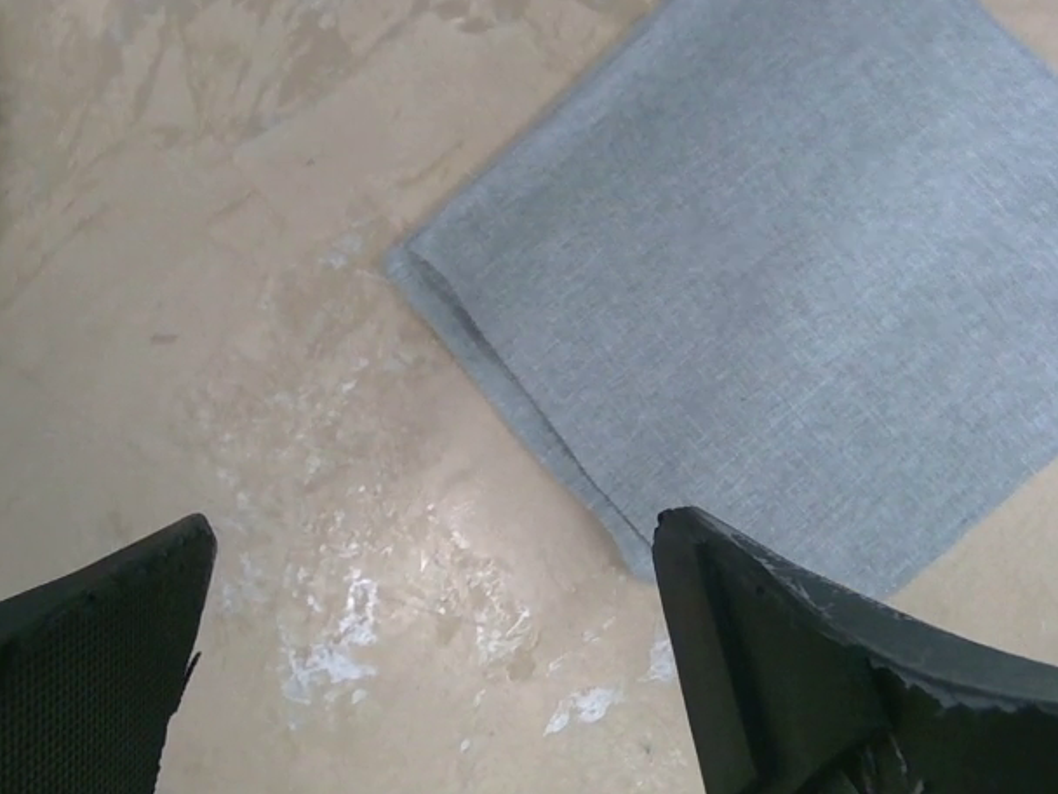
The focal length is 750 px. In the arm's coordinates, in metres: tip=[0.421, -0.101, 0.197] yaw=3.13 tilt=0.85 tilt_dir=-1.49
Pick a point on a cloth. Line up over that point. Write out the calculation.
Cloth: pixel (818, 272)
Where the gripper would land: (509, 463)
Gap right in the picture ~ 0.132 m
Gap up in the picture ~ 0.083 m
Picture right, in the arm's axes = (cos(yaw), sin(yaw)) = (cos(3.13), sin(3.13)) = (-1.000, 0.012)
Picture up, in the arm's axes = (-sin(yaw), cos(yaw)) = (-0.012, -1.000)
Move = gap right * picture right + gap up * picture up = 0.132 * (-1.000, 0.012) + 0.083 * (-0.012, -1.000) = (-0.133, -0.081) m
Target = tip + move = (0.421, -0.101) + (-0.133, -0.081) = (0.288, -0.182) m
Distance to move = sqrt((-0.133)**2 + (-0.081)**2) = 0.156 m
Lined up before the move (within 0.02 m)? 0.156 >= 0.02, so no
